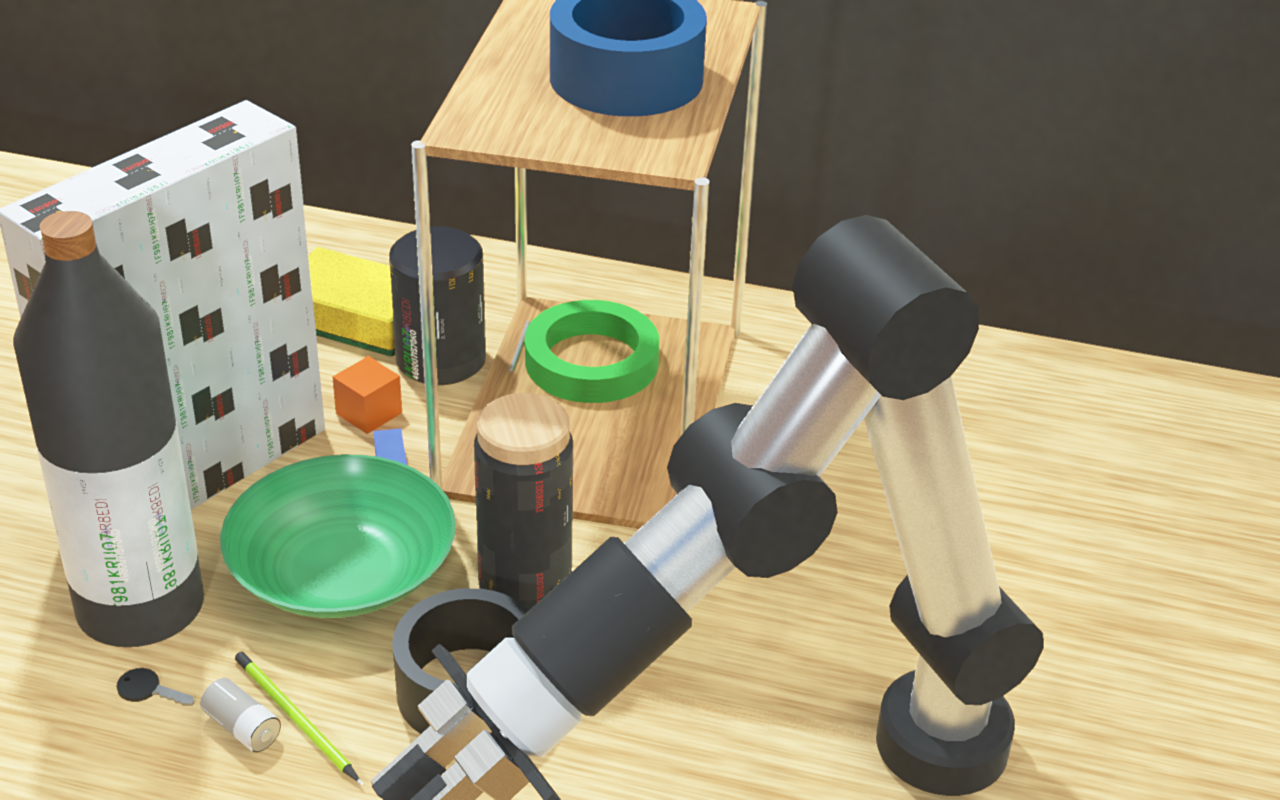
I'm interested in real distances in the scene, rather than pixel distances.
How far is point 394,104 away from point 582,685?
94.3 cm

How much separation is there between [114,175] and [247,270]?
0.12 metres

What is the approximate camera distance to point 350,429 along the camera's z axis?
4.645 ft

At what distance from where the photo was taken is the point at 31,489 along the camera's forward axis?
134.9 cm

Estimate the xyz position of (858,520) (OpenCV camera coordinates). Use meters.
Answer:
(0.163, 0.090, 1.350)

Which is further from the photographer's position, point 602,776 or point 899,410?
point 602,776

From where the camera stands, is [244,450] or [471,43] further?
[471,43]

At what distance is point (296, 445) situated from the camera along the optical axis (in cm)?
139.5

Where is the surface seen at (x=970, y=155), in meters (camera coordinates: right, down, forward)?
(0.295, -0.219, 1.617)

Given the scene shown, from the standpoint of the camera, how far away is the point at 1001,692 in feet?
3.62

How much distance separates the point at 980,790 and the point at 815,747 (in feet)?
0.35

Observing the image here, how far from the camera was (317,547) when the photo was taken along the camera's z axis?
1.30 meters

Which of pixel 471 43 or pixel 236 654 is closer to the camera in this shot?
pixel 236 654

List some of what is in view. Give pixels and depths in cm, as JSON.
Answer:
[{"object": "pen", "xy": [297, 716], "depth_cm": 117.2}, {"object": "jar", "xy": [523, 496], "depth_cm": 118.8}]

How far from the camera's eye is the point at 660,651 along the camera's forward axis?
95.5 centimetres

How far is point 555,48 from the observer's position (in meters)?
1.21

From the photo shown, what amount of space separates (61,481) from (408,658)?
0.805 feet

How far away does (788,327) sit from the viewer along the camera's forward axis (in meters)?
1.54
